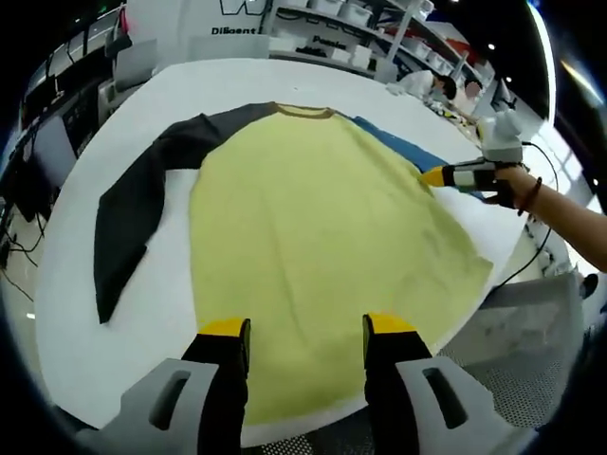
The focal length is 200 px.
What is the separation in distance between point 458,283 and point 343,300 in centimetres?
10.9

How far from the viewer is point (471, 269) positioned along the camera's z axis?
0.477 ft

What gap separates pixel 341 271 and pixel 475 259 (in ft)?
0.469

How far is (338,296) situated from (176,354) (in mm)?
135

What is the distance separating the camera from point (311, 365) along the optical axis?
115mm

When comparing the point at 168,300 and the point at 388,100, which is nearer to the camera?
the point at 168,300

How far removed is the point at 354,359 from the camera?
4.60 inches

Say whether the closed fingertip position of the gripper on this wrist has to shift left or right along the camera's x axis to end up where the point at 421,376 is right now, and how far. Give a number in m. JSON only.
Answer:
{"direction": "right", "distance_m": 0.044}

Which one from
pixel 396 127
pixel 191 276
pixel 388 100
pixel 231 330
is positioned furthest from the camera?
pixel 388 100

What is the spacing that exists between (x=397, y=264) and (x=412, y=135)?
311 mm

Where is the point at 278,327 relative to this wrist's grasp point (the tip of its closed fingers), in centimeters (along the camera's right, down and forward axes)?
(-1.9, 2.1, 0.7)

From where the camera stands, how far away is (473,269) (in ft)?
0.475

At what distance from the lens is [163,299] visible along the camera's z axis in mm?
129

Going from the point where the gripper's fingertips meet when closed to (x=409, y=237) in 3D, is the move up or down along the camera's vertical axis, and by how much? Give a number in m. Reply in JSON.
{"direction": "up", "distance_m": 0.041}

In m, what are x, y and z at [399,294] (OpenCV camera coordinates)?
(0.078, 0.056, 0.152)

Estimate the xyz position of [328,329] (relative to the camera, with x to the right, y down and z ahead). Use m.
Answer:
(0.015, 0.074, 0.133)

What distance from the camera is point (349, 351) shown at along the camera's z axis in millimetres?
121

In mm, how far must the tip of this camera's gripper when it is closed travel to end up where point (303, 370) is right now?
48

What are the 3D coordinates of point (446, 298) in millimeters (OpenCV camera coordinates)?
(117, 59, 134)

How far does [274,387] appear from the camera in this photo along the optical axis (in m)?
0.104

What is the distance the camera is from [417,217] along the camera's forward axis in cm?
18.6

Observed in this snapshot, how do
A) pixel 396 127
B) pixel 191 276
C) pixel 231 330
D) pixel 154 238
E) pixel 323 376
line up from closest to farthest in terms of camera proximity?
pixel 231 330
pixel 323 376
pixel 191 276
pixel 154 238
pixel 396 127

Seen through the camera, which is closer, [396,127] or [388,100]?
[396,127]

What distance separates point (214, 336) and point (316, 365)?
75 mm

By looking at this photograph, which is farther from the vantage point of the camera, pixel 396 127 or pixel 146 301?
pixel 396 127

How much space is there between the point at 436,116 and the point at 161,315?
0.804 meters

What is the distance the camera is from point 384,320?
9.7 cm
